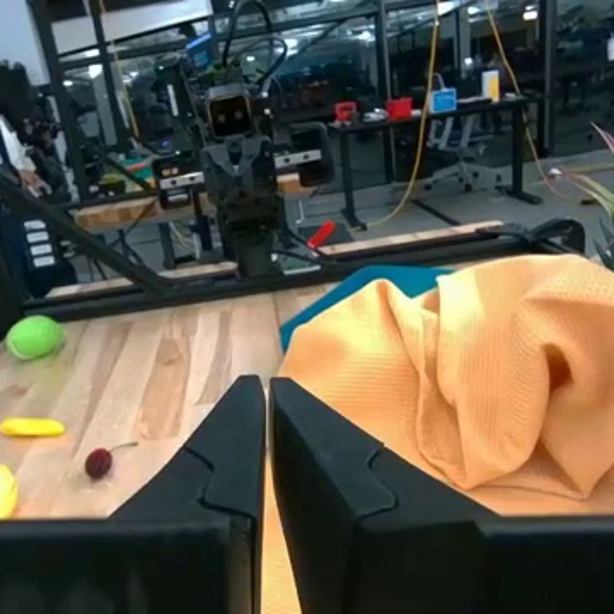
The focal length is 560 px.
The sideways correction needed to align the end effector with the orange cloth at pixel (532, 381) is 6.4 in to the right.
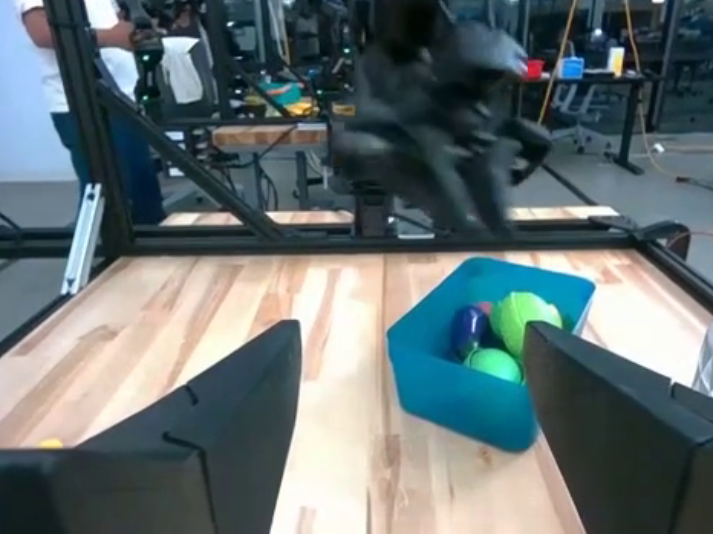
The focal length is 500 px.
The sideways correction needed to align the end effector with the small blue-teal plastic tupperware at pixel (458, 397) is 1.8 in to the right.
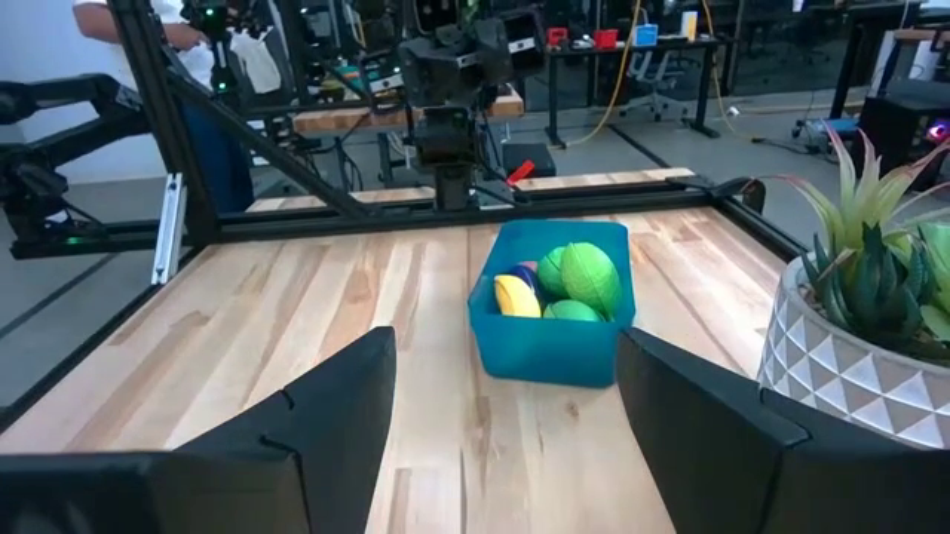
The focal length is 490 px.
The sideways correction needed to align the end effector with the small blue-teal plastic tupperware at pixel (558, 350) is 2.0 in to the right.
